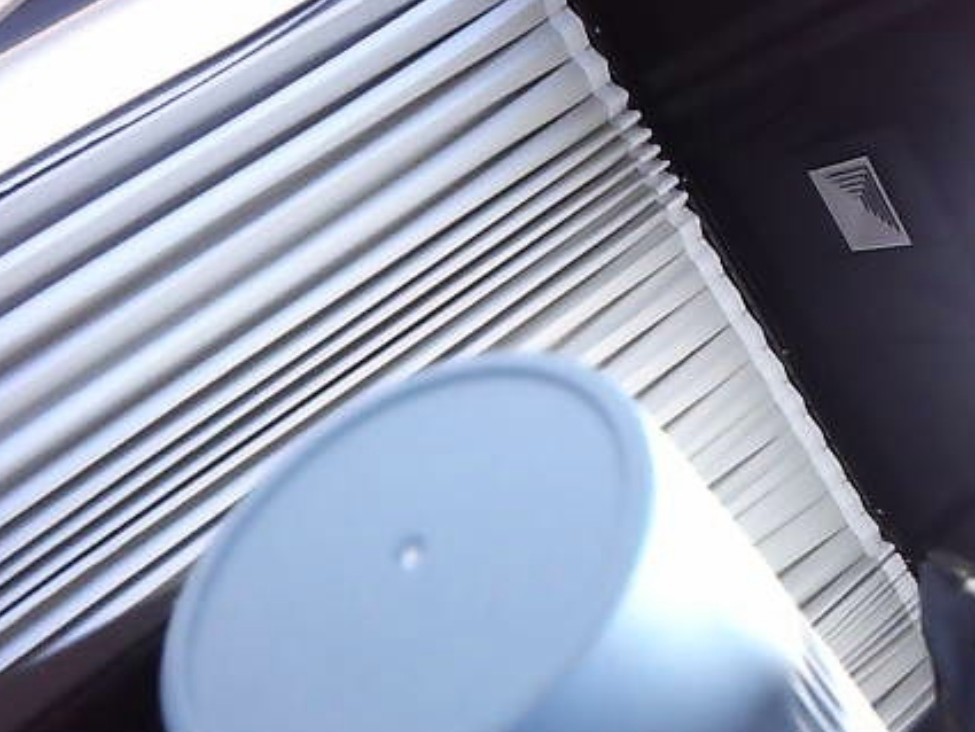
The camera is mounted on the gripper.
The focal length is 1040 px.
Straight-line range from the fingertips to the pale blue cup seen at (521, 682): 4.5 cm.
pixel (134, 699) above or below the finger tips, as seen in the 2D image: Below.
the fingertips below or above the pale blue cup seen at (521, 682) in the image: Above.
